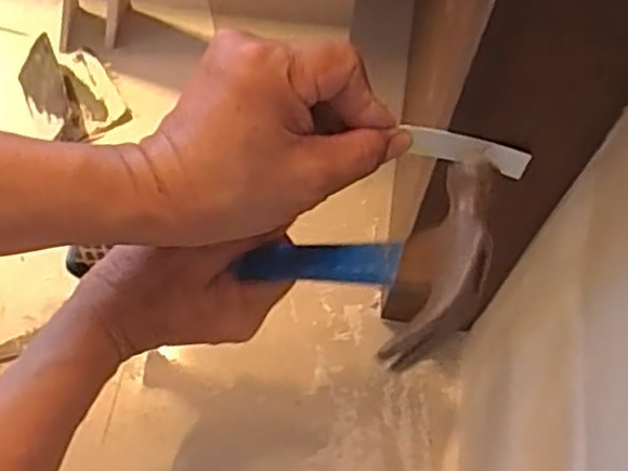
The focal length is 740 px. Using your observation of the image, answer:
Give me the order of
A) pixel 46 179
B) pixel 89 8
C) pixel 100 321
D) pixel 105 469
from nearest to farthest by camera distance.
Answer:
pixel 46 179
pixel 100 321
pixel 105 469
pixel 89 8

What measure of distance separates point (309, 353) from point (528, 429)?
228mm

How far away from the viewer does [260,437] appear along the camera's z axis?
0.572 meters

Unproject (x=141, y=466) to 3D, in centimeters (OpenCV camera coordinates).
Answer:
(-13.1, 17.5, 56.0)

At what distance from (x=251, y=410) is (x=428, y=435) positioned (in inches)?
5.46

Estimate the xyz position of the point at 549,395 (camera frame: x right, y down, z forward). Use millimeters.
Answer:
(120, 81, 373)

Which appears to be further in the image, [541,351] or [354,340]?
[354,340]

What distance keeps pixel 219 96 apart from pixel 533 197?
7.18 inches

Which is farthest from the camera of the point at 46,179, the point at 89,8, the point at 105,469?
the point at 89,8

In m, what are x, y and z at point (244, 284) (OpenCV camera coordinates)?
(-0.037, 0.026, 0.396)

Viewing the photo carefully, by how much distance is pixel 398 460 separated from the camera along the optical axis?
562 millimetres

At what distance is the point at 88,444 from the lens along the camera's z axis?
562mm

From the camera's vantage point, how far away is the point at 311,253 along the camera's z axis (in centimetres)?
38.3

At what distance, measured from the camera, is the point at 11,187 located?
0.956 ft

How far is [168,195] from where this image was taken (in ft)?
1.055

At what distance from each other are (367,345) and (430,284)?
0.276 m

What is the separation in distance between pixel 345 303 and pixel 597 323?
0.297 m

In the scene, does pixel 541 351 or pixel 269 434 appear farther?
pixel 269 434

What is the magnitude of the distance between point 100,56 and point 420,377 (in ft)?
1.416

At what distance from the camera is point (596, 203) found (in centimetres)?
35.4

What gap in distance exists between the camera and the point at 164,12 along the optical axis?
2.471 ft

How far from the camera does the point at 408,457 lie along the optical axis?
0.563m
